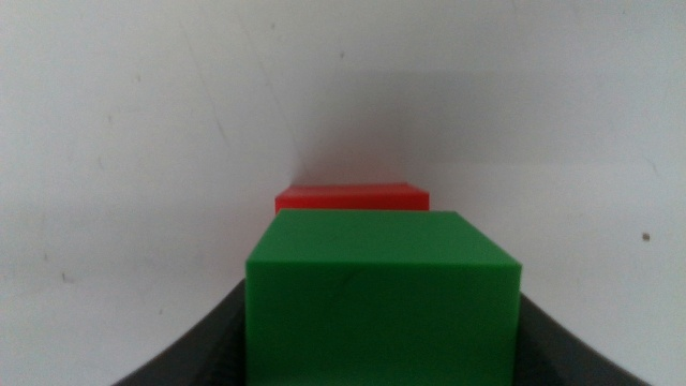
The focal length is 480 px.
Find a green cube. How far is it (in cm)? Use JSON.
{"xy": [382, 287], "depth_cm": 9.5}
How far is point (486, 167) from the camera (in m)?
0.203
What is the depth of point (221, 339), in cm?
8.8
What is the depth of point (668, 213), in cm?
20.9
